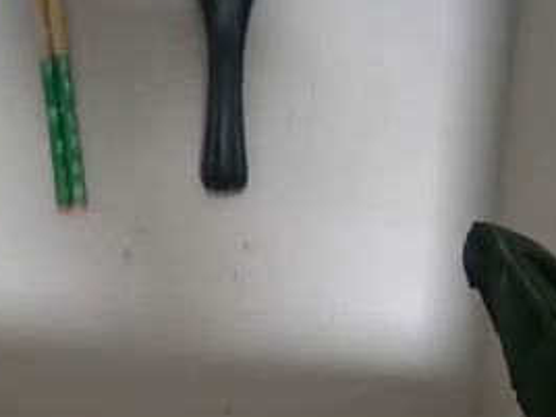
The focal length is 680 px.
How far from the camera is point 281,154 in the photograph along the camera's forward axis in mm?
343

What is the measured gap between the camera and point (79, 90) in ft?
1.087

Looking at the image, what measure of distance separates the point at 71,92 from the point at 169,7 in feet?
0.211

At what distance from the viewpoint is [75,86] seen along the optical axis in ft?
1.086

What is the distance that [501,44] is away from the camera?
1.108 ft

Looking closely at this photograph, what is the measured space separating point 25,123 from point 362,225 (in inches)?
6.86

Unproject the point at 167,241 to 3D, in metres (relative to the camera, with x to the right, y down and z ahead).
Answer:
(-0.056, 0.016, 0.333)

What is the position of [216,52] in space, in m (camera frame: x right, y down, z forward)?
(-0.030, -0.074, 0.330)

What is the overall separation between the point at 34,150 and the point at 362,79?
165mm

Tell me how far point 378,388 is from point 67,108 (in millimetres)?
205

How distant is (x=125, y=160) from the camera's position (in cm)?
33.3

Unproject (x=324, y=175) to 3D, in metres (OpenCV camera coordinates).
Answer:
(0.021, -0.016, 0.345)

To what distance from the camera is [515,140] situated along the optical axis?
1.058 feet

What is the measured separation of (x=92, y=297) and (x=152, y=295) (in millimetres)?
30

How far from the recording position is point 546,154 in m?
0.297

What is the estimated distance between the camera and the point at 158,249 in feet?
1.089

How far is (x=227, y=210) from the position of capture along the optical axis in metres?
0.338

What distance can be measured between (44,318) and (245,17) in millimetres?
176
